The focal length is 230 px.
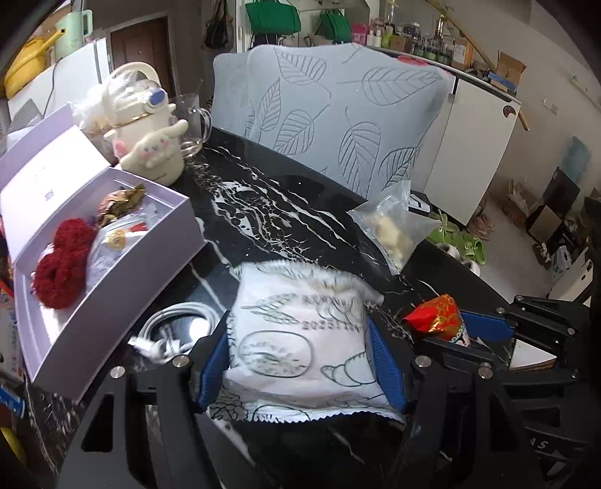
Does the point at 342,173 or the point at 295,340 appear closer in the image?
the point at 295,340

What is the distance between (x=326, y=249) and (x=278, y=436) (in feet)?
0.55

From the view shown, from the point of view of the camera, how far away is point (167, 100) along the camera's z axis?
0.693 feet

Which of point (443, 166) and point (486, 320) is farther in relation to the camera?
point (443, 166)

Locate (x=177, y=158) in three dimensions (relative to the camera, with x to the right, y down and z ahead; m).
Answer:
(-0.172, -0.134, 0.272)

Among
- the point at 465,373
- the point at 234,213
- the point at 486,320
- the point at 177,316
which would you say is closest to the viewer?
the point at 465,373

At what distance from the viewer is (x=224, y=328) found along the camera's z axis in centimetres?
9.8

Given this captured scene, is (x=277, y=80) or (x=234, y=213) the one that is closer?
(x=234, y=213)

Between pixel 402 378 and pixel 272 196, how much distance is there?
248 mm

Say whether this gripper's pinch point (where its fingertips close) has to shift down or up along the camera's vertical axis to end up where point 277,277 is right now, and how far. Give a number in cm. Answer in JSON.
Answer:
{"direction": "up", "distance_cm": 2.4}

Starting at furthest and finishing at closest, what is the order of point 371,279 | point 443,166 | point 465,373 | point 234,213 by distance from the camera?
point 443,166 → point 234,213 → point 371,279 → point 465,373

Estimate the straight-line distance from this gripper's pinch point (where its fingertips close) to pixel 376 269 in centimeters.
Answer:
10.8

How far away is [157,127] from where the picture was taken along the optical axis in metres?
0.22

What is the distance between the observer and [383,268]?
209 mm

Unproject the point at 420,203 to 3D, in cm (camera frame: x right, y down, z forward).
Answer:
(76.2, -32.3, 128.6)

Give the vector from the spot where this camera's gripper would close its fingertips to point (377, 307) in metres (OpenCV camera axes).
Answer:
(0.064, 0.008, 0.047)

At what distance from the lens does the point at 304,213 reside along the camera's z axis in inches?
10.07

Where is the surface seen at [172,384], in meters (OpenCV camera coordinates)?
(-0.043, 0.044, 0.061)

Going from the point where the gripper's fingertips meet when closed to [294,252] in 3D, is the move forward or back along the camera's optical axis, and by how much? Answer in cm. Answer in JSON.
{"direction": "forward", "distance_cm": 8.8}

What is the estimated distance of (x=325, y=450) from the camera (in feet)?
0.36

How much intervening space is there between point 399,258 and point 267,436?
0.618ft

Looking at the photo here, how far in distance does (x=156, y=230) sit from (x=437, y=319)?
0.676ft

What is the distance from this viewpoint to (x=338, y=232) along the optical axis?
23.7 centimetres

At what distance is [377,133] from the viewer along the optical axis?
0.34 m

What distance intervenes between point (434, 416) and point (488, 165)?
1512 mm

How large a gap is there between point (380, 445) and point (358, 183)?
15.24 inches

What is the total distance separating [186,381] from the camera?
0.218ft
